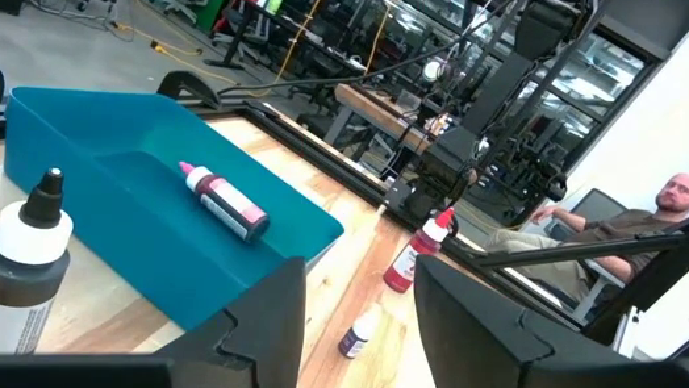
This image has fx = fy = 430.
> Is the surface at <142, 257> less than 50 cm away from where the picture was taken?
yes
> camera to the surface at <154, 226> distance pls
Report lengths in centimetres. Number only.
27.6
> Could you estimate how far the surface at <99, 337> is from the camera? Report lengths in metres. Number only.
0.254
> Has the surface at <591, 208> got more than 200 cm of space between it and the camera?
yes
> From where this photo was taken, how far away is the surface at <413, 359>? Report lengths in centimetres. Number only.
42.6
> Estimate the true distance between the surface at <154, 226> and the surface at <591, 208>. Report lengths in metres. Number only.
4.224
